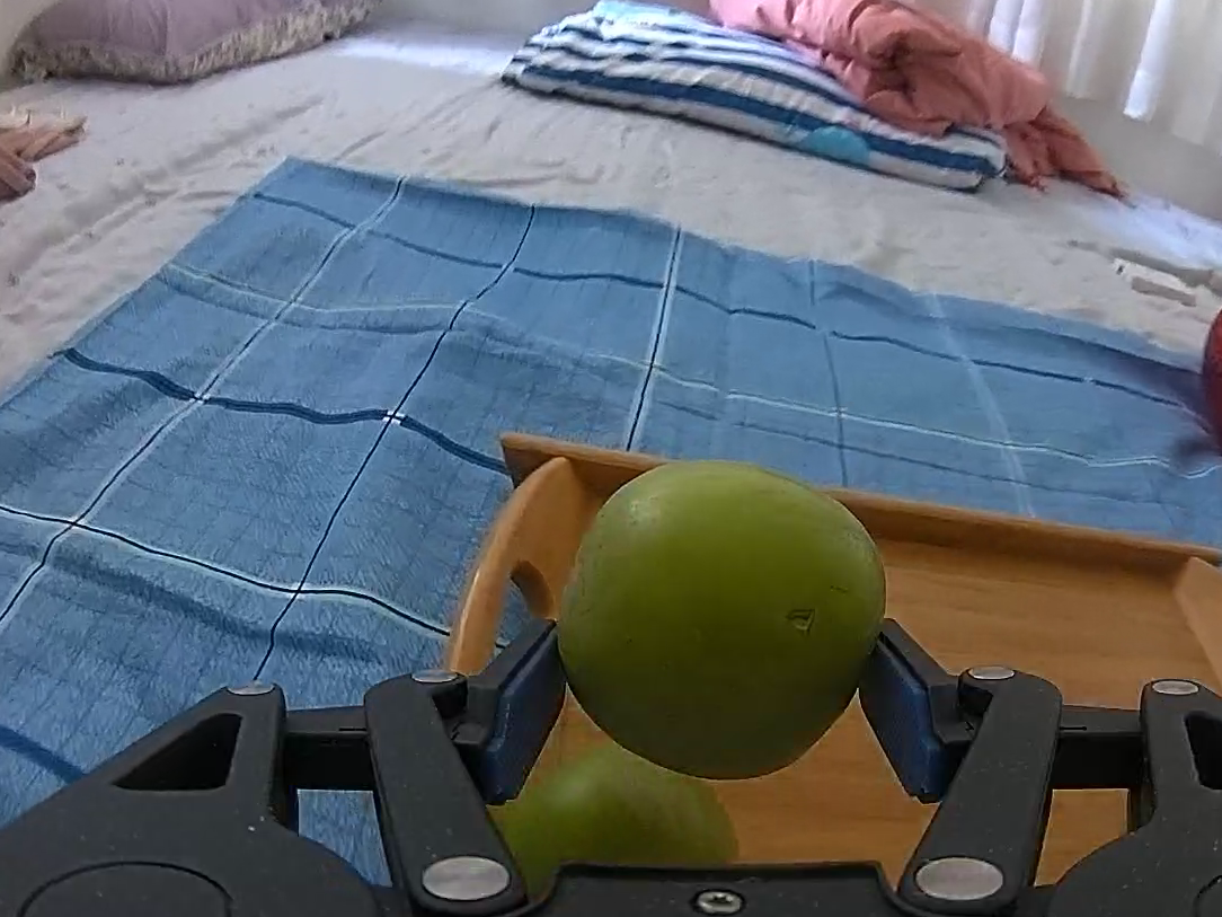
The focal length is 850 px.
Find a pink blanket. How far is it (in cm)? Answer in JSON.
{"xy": [924, 73], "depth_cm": 105.8}
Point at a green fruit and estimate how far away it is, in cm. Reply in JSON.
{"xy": [724, 598], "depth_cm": 12.2}
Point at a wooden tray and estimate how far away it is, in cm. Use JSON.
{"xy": [1106, 614], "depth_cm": 36.2}
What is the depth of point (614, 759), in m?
0.187
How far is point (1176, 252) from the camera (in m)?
1.151
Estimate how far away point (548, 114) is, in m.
0.977
